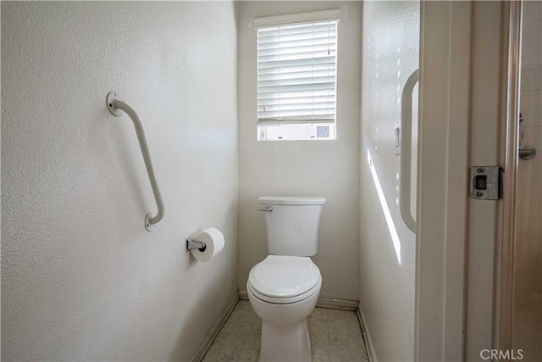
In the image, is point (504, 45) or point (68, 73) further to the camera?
point (68, 73)

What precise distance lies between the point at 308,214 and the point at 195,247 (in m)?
0.77

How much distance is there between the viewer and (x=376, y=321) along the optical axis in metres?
1.18

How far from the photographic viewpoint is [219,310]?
4.97 feet

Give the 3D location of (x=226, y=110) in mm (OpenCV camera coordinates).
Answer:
(-298, -471, 1602)

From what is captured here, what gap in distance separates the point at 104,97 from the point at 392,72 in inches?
39.0

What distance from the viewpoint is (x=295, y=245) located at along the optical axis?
1611mm

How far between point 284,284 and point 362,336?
71cm

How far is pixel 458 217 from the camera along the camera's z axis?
45 cm

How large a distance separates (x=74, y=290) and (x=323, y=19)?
2.00 meters

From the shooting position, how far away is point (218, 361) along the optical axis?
49.0 inches

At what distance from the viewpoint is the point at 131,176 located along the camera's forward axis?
2.64ft

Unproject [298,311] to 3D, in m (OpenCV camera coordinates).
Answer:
(0.13, 0.60, 1.11)

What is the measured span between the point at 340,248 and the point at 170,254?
3.97 ft

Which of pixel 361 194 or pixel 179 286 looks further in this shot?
pixel 361 194

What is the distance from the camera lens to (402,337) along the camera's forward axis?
784 mm

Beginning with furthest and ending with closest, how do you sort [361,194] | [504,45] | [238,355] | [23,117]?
[361,194]
[238,355]
[23,117]
[504,45]

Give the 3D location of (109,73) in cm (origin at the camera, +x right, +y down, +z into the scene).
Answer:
(-48, -32, 72)

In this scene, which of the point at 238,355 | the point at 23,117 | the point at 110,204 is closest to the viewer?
the point at 23,117

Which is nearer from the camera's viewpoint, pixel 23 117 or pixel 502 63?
pixel 502 63

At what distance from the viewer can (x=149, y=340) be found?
34.9 inches

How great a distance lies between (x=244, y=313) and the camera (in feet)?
5.48

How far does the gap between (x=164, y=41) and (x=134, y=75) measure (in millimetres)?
263
